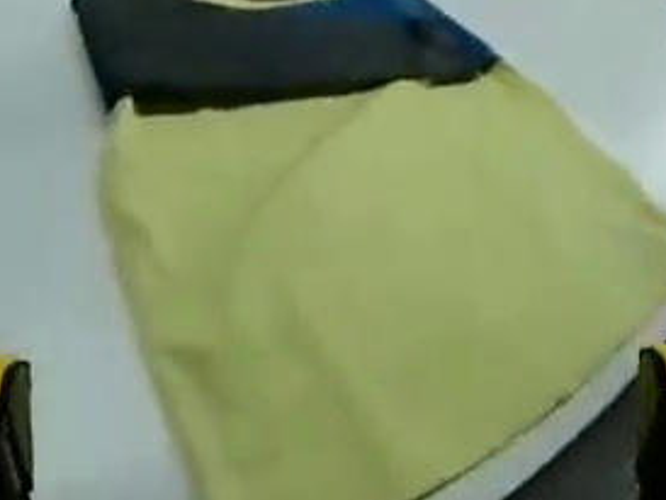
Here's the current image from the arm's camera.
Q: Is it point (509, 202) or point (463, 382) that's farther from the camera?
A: point (509, 202)
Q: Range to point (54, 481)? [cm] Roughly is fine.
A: 15
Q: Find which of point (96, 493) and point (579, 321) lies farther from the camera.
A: point (579, 321)
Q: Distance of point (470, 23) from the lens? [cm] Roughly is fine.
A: 48
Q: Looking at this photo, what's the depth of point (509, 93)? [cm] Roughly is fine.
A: 40
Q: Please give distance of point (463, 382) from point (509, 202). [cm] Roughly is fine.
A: 13
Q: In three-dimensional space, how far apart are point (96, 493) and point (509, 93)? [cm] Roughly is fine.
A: 40
